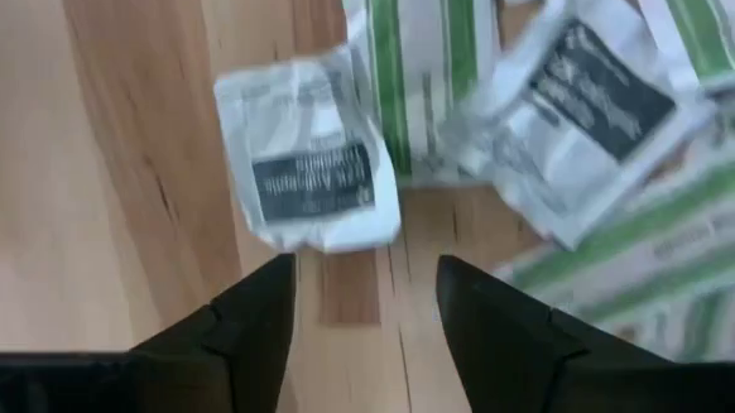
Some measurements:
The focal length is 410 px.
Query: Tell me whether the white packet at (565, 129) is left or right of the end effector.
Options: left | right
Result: right
